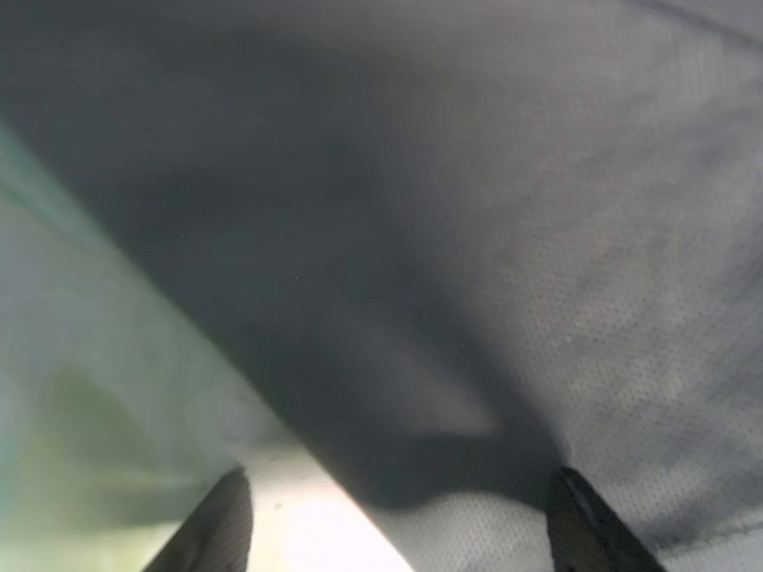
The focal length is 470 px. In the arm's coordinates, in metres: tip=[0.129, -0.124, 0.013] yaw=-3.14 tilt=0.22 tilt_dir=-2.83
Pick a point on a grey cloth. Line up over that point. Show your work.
Grey cloth: pixel (557, 88)
Spot straight below the gripper: (386, 465)
Gap right in the image ≈ 0.029 m
Gap up in the image ≈ 0.071 m
Image right, in the arm's axes = (cos(yaw), sin(yaw)) = (cos(-3.14), sin(-3.14)) = (-1.000, -0.002)
Image up, in the arm's axes = (-sin(yaw), cos(yaw)) = (0.002, -1.000)
Move = gap right × image right + gap up × image up = 0.029 × (-1.000, -0.002) + 0.071 × (0.002, -1.000) = (-0.029, -0.071) m
New position = tip + move = (0.129, -0.124) + (-0.029, -0.071) = (0.100, -0.195) m
Distance to move = √((-0.029)² + (-0.071)²) = 0.077 m
Lined up before moving (within 0.02 m)? 0.077 ≥ 0.02, so no
